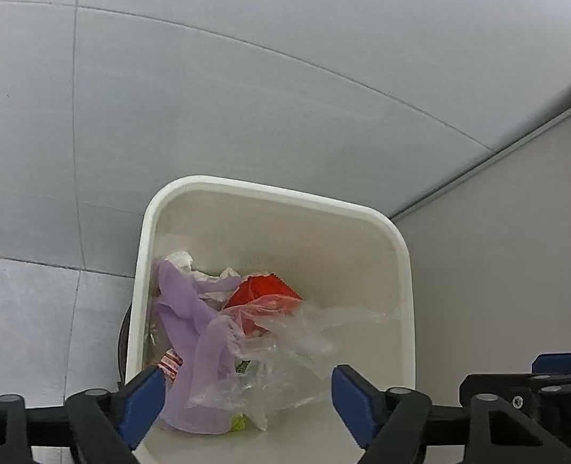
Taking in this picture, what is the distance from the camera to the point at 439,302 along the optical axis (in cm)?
34.9

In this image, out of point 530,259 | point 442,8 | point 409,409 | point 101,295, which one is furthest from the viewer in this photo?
point 101,295

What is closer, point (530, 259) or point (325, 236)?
point (530, 259)

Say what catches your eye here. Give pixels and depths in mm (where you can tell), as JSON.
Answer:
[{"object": "clear bag", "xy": [294, 339]}, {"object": "purple bag", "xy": [187, 323]}, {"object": "white bin", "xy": [278, 195], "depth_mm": 321}, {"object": "red wrapper", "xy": [257, 291], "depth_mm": 392}]

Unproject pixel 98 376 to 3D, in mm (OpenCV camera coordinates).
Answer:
(-340, 259, 604)

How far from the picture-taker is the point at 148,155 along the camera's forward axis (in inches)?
13.46

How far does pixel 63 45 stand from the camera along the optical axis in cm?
21.4

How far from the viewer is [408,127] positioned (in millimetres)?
305

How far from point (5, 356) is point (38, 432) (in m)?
0.673

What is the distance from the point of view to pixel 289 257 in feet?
1.318

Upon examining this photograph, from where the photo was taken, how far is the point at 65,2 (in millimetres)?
183

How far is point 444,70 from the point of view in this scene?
24.3cm

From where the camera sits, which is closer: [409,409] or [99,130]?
[409,409]

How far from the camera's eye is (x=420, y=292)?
37.8cm

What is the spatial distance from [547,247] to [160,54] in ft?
1.035

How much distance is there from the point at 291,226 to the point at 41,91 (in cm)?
25.1

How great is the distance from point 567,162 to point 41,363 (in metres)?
0.792

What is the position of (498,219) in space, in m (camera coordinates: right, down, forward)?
(0.187, -0.016, 0.300)
